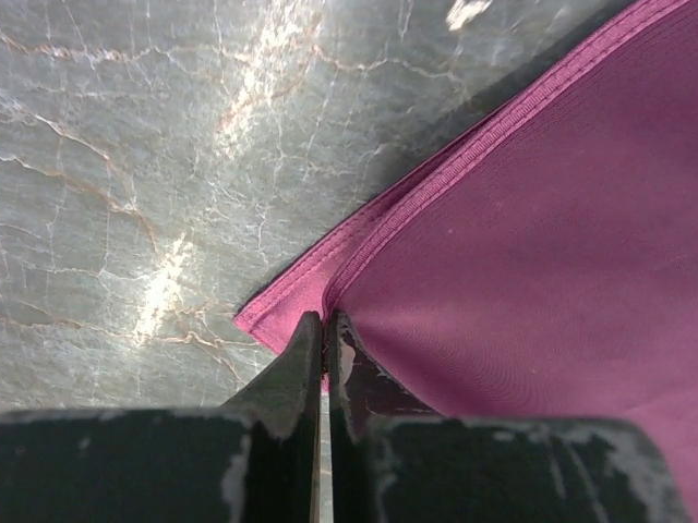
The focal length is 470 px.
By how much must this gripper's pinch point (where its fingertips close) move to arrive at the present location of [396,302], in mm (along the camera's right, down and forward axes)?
(24, -5, 19)

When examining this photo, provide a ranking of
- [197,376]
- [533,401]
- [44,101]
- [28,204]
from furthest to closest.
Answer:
[197,376] > [533,401] > [28,204] > [44,101]

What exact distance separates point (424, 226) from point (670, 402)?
133mm

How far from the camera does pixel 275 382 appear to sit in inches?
3.47

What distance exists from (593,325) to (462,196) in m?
0.073

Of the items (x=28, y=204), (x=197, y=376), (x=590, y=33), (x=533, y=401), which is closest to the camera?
(x=590, y=33)

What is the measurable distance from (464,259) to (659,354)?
0.287ft

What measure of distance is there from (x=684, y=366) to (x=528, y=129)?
0.391 ft

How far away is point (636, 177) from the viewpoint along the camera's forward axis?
0.138 m

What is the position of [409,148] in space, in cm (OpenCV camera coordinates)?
(1.8, -3.4, 14.4)

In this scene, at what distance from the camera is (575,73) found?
12.4cm

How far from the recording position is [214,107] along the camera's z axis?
0.466 ft

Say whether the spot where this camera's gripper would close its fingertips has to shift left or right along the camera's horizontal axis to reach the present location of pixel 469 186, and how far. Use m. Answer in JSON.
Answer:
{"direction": "right", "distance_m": 0.044}

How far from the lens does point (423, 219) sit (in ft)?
0.495

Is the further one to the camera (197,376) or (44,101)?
(197,376)

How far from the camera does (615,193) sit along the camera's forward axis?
0.465 ft

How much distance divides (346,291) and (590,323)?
89 mm

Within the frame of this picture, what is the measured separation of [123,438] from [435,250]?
0.437ft

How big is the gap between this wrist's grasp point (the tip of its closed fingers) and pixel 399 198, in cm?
4.6

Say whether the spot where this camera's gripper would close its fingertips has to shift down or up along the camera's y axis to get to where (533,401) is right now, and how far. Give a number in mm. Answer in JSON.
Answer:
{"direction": "down", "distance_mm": 39}

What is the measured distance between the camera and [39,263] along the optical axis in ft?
0.623

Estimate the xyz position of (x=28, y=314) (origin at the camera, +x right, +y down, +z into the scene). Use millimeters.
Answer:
(-148, 24, 210)

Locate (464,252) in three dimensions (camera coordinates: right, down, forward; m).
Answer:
(0.038, -0.003, 0.157)

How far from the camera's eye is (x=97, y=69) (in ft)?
0.454

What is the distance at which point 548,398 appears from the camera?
0.195 meters

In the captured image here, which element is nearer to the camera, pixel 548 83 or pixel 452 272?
pixel 548 83

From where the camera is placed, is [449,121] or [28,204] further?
[28,204]
